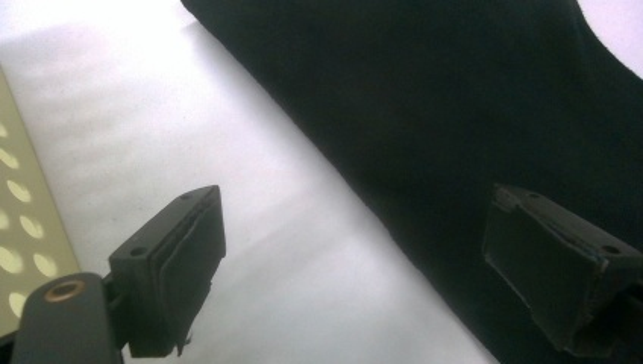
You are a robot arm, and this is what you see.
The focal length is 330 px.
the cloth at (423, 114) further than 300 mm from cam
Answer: no
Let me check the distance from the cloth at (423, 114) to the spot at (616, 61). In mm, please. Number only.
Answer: 130
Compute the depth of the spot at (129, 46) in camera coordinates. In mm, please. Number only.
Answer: 169
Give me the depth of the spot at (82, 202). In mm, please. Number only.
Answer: 141
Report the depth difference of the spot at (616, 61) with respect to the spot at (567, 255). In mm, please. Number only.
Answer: 126
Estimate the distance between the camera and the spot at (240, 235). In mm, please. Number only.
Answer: 143
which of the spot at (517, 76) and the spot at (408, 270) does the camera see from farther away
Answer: spot at (517, 76)
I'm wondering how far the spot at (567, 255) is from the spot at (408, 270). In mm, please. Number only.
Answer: 83
